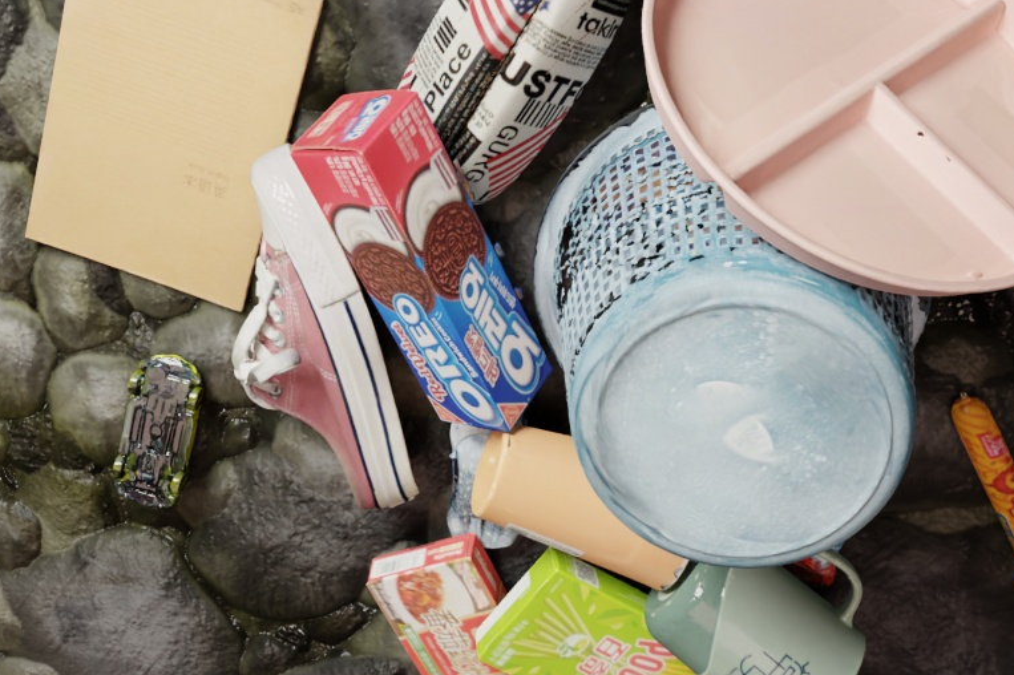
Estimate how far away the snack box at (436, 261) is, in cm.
68.0
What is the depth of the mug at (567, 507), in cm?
72.7
